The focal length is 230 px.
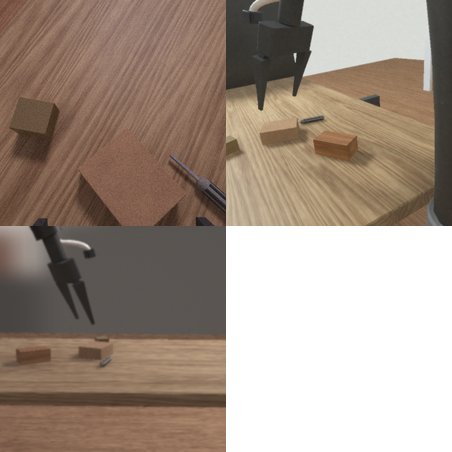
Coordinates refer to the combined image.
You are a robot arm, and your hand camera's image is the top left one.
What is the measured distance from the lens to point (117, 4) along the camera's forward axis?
35.2cm

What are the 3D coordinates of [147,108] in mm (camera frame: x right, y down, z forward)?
(45, -6, 299)

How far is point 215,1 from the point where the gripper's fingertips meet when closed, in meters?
0.347

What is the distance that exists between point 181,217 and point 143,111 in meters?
0.130

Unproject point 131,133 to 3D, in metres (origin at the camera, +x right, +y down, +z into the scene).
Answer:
(0.020, 0.023, 0.254)

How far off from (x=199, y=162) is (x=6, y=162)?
0.234 metres

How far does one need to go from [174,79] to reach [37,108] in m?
0.182

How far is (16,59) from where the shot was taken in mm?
322

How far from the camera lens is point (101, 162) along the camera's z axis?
0.802 ft

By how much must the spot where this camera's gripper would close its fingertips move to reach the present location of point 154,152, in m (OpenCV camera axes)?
(0.044, -0.030, 0.118)

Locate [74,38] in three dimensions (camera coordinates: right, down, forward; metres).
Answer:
(-0.056, -0.108, 0.333)

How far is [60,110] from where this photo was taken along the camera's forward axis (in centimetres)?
29.8

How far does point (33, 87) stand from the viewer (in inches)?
12.14

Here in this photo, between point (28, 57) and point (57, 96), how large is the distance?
7.6cm

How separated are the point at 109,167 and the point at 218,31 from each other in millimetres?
254

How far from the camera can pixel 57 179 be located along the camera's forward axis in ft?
0.889

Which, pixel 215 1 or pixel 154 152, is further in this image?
pixel 215 1

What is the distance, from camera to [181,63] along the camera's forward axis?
0.320 metres

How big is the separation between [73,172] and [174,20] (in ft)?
0.850

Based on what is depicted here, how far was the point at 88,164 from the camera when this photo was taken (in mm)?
244

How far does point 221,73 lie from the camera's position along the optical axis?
0.315m
